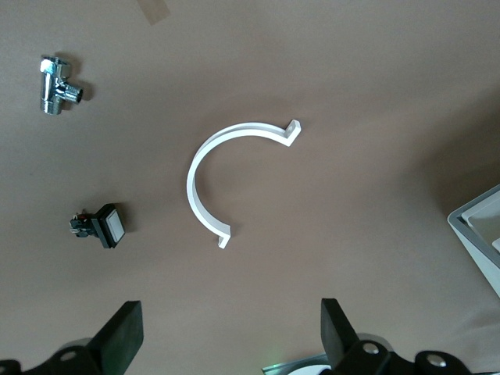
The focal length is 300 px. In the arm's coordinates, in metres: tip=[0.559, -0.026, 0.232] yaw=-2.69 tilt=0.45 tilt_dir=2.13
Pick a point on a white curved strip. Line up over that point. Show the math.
White curved strip: at (258, 129)
Spot straight below the gripper: (232, 143)
Gap right in the image ≈ 0.030 m
Gap up in the image ≈ 0.021 m
Image right, in the arm's axes = (cos(yaw), sin(yaw)) = (cos(-2.69), sin(-2.69)) = (-0.900, -0.436)
Image up, in the arm's axes = (-sin(yaw), cos(yaw)) = (0.436, -0.900)
Move = gap right × image right + gap up × image up = 0.030 × (-0.900, -0.436) + 0.021 × (0.436, -0.900) = (-0.018, -0.032) m
Goal = tip + move = (0.559, -0.026) + (-0.018, -0.032) = (0.541, -0.058) m
Distance to move = √((-0.018)² + (-0.032)²) = 0.037 m
Lined up before the move (within 0.02 m)? 0.037 ≥ 0.02, so no
